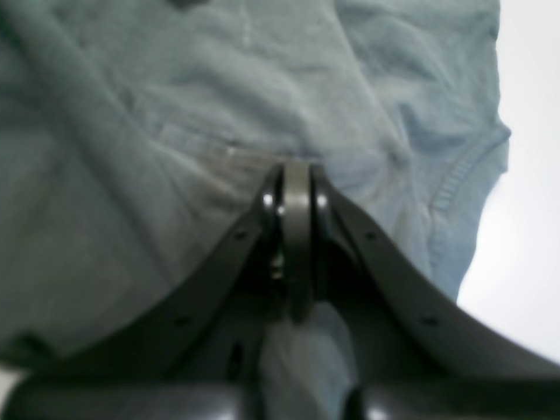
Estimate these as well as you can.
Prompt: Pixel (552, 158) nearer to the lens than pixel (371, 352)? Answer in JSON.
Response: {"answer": false}

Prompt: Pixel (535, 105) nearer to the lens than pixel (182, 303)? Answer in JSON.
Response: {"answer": false}

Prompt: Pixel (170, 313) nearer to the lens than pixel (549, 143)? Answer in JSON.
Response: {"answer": true}

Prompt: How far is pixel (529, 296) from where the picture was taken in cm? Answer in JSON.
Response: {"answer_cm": 16.1}

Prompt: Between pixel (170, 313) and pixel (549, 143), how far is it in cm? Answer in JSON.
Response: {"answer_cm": 22.7}

